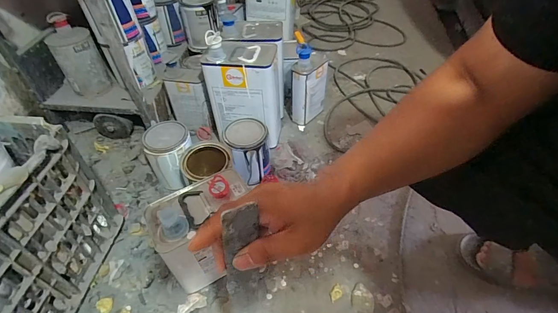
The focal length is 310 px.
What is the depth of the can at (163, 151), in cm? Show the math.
Edge pixels: (172, 120), (172, 190)
Actual size ~ 17.0 cm
Size in the image = 190 - 120 = 70 px
Depth = focal length * actual size / size in the image = 310 * 17.0 / 70 = 75.3 cm
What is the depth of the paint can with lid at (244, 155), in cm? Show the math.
Edge pixels: (249, 117), (249, 186)
Actual size ~ 16.5 cm
Size in the image = 186 - 117 = 69 px
Depth = focal length * actual size / size in the image = 310 * 16.5 / 69 = 74.1 cm
